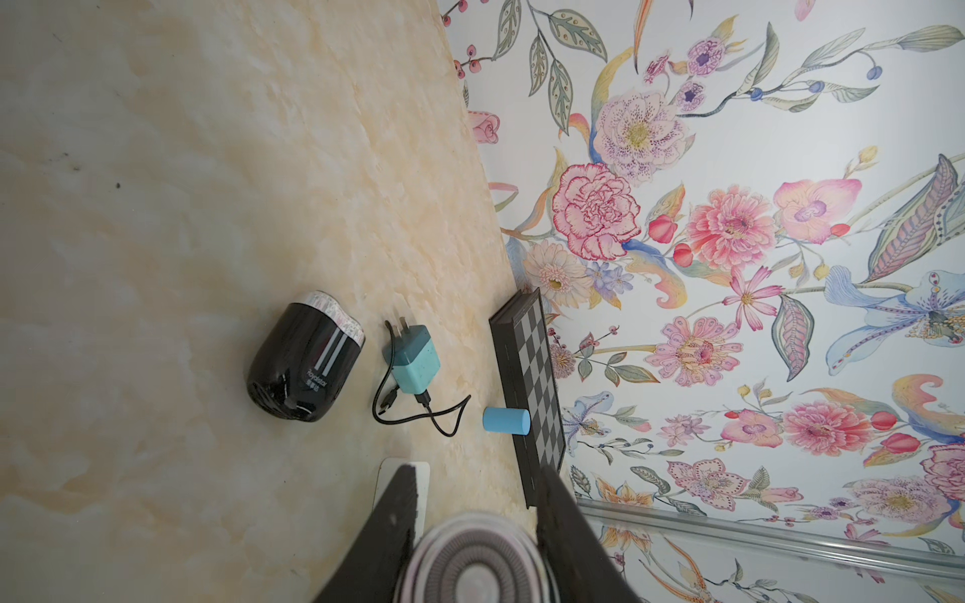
Prompt: Width across the teal charger, please. Answer in a sentence.
Response: Edge to edge, the teal charger spans 0.043 m.

